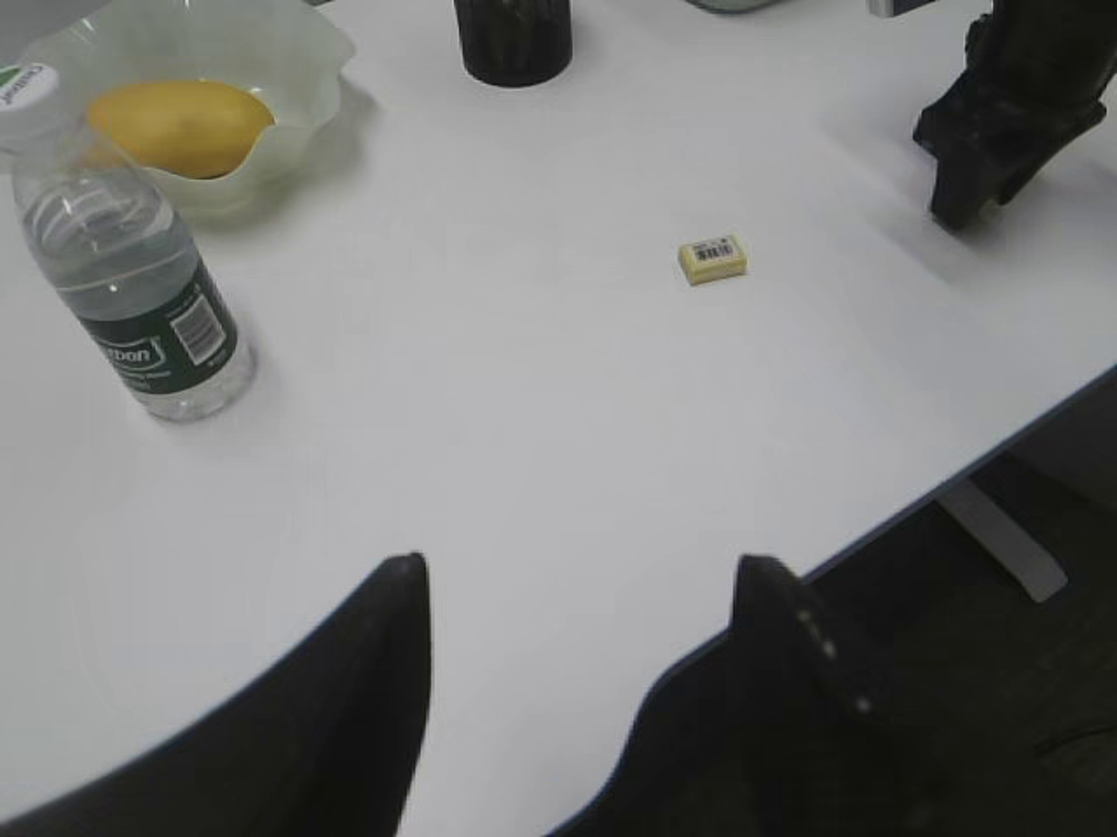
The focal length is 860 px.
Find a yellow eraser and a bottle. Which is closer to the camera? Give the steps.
Yellow eraser: pixel (711, 260), depth ≈ 46.7 cm
Bottle: pixel (110, 243), depth ≈ 34.4 cm
Comparison: 34.4 < 46.7
Answer: bottle
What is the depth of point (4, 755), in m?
0.33
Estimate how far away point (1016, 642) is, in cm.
101.4
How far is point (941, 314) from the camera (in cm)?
45.1
